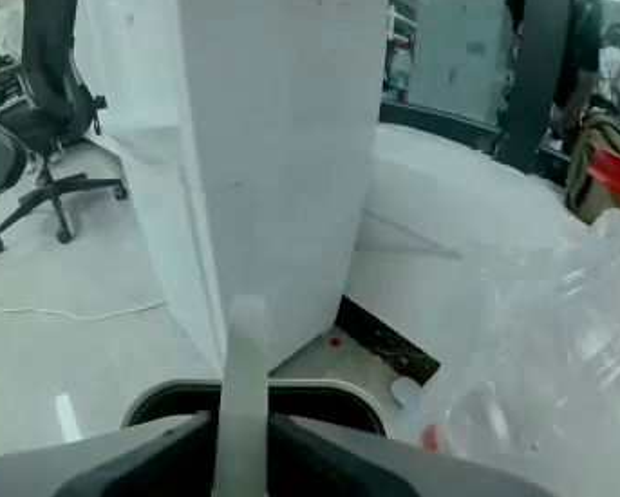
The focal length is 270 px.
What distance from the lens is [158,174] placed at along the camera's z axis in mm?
273

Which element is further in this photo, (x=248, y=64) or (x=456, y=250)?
(x=456, y=250)

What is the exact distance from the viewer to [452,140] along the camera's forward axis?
596 mm

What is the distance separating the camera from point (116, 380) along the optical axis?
0.44 meters

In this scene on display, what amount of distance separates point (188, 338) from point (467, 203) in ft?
1.94

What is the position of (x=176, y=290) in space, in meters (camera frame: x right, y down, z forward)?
(-0.239, 0.073, 0.446)

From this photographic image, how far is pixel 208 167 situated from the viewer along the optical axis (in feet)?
0.71

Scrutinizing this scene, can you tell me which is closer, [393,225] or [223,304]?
[223,304]

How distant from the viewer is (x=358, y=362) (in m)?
0.57

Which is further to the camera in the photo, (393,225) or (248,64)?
(393,225)

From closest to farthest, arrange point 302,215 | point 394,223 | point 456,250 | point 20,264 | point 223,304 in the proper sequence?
1. point 223,304
2. point 302,215
3. point 456,250
4. point 394,223
5. point 20,264

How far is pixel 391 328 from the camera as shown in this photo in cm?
52.6

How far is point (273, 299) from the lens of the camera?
0.39 m

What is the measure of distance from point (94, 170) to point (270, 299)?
1793 mm

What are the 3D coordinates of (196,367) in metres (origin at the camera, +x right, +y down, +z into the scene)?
(-0.234, 0.254, 0.506)

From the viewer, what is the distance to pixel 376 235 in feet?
1.58

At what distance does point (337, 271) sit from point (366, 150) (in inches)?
8.35

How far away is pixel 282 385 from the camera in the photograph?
0.27 meters

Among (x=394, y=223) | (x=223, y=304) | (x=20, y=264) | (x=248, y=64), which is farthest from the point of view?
(x=20, y=264)

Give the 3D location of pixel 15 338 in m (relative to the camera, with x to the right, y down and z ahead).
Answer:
(-0.773, 0.228, 0.432)

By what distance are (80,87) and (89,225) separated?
0.57m

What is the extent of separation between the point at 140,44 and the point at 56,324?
71.5 centimetres

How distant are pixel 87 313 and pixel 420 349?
80.4 cm
